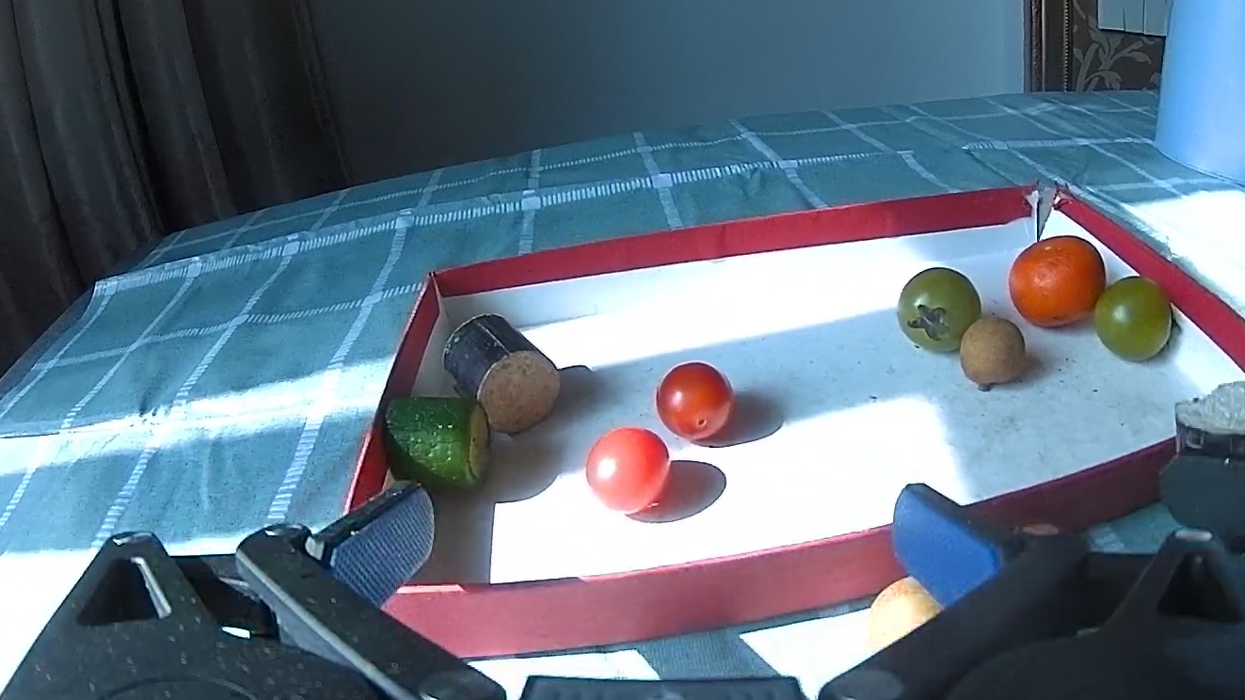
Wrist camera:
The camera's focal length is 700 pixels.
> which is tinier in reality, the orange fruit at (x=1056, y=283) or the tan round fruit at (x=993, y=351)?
The tan round fruit
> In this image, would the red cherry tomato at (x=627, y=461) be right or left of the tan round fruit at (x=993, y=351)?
Left
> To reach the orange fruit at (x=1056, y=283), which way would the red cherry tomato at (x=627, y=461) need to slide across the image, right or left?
Right
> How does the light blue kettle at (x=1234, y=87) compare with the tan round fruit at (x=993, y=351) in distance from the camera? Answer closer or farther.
Farther
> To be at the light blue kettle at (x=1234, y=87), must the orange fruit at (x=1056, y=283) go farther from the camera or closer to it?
Farther
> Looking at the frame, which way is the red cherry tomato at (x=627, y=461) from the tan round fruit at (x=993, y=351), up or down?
Down
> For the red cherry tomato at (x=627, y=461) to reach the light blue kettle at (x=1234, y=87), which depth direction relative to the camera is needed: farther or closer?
Farther
